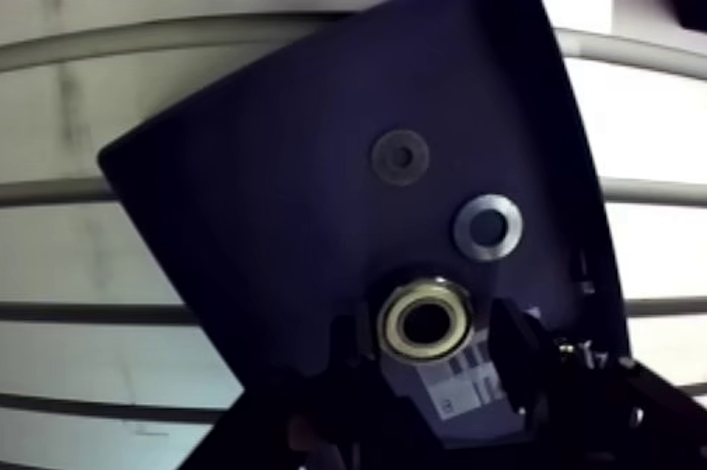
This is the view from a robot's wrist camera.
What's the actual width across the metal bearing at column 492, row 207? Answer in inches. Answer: 0.9 in wide.
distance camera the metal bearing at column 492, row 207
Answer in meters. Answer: The metal bearing at column 492, row 207 sits about 0.167 m away.
